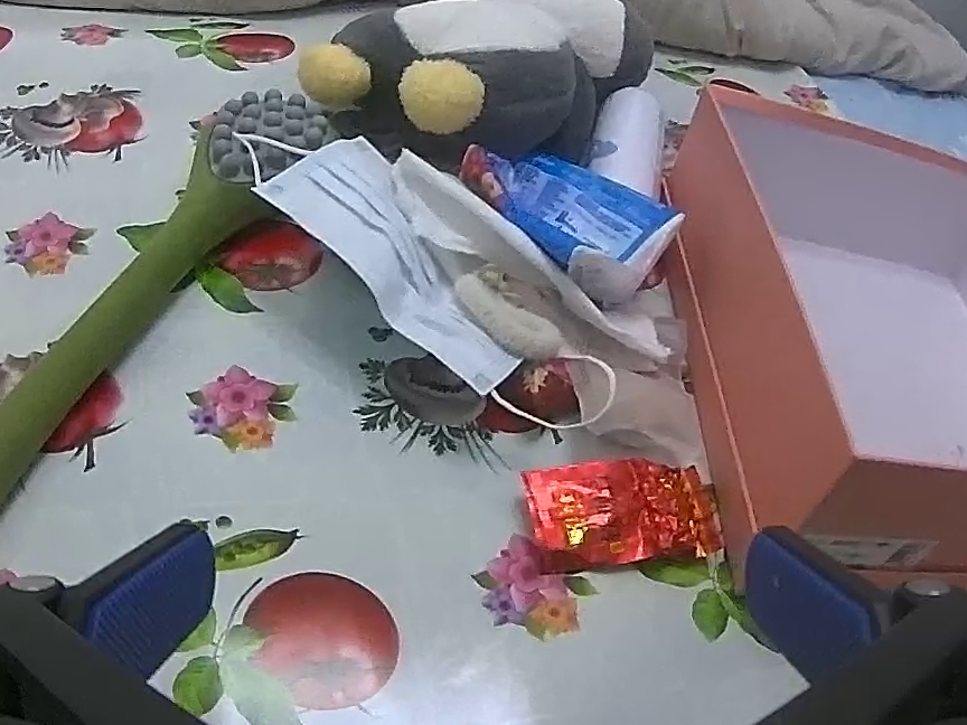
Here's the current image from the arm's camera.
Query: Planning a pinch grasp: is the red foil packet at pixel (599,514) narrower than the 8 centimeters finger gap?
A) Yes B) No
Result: A
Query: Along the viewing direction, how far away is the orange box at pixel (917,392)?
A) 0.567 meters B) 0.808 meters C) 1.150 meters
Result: A
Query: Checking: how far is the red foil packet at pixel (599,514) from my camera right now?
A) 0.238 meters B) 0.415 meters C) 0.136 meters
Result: B
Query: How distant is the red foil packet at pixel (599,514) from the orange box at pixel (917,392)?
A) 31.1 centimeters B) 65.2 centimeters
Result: A
